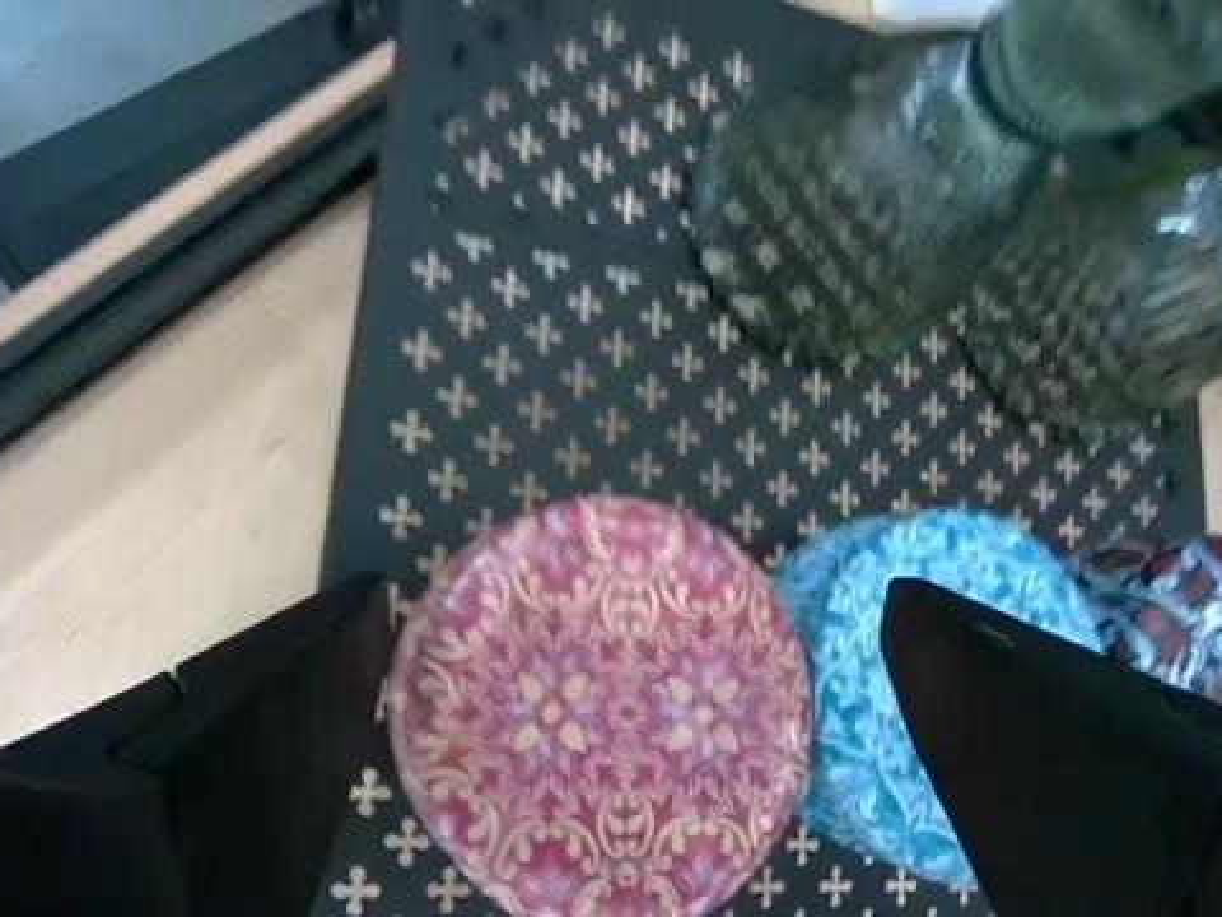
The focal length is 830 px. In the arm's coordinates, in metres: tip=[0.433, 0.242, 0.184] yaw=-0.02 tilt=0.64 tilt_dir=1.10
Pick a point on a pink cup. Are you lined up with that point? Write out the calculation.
Pink cup: pixel (602, 701)
Where the gripper would land if lowered vertically: (609, 613)
Gap right in the picture ≈ -0.001 m
Gap up in the picture ≈ -0.012 m
Picture right, in the arm's axes = (cos(yaw), sin(yaw)) = (cos(-0.02), sin(-0.02)) = (1.000, -0.020)
Picture up, in the arm's axes = (-sin(yaw), cos(yaw)) = (0.020, 1.000)
Move = gap right · picture right + gap up · picture up = -0.001 · (1.000, -0.020) + (-0.012) · (0.020, 1.000) = (-0.001, -0.012) m
New position = tip + move = (0.433, 0.242) + (-0.001, -0.012) = (0.432, 0.230) m
Length of the move = √((-0.001)² + (-0.012)²) = 0.012 m
Lined up (within 0.02 m)? 0.012 < 0.02, so yes
